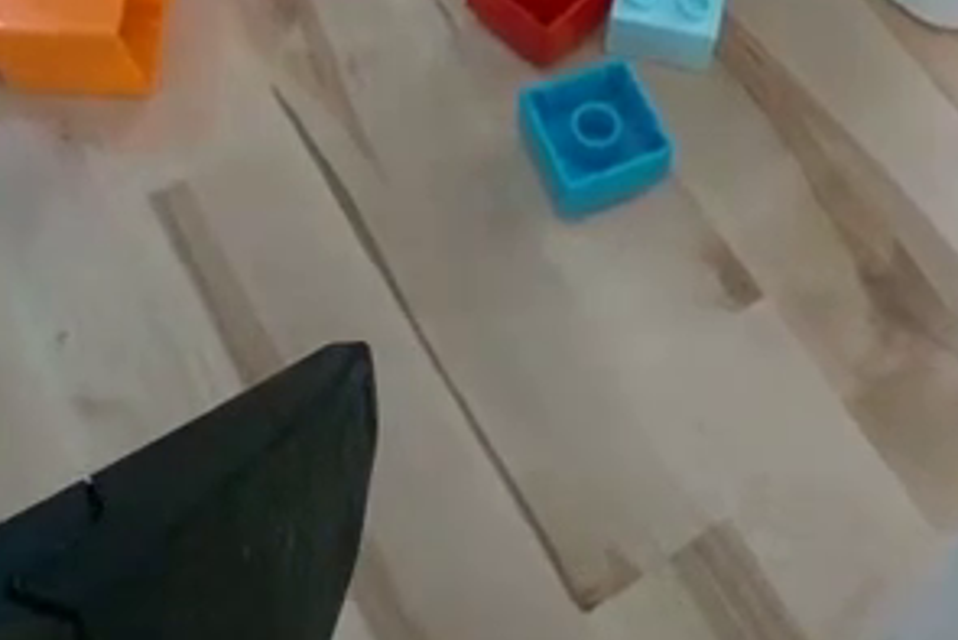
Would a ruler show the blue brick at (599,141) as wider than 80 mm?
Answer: No.
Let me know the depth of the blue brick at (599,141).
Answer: Approximately 283 mm.
